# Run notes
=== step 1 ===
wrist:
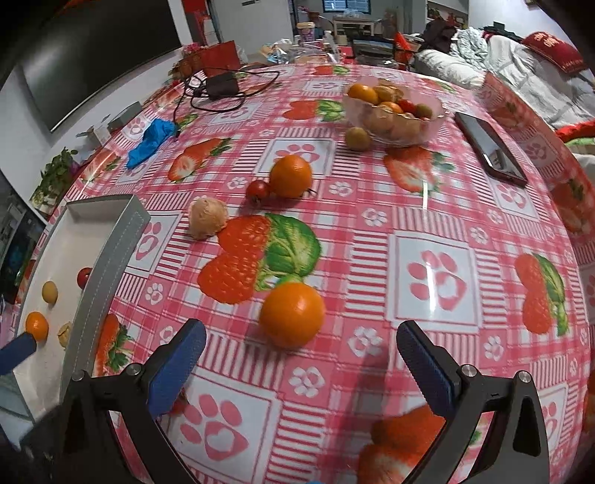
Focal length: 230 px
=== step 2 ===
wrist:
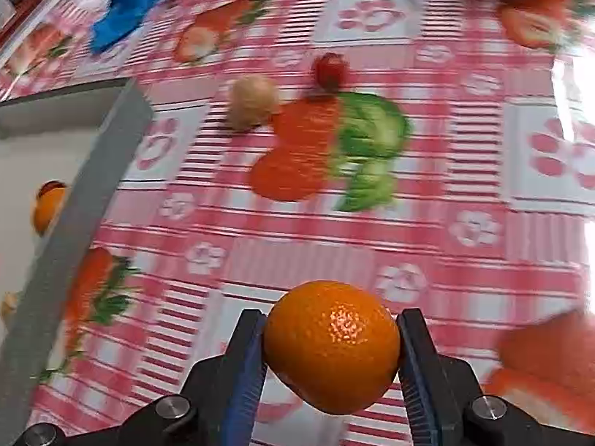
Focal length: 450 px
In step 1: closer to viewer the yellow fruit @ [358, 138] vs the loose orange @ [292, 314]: The loose orange.
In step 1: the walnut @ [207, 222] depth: 16 centimetres.
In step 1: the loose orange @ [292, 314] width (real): 3 centimetres.
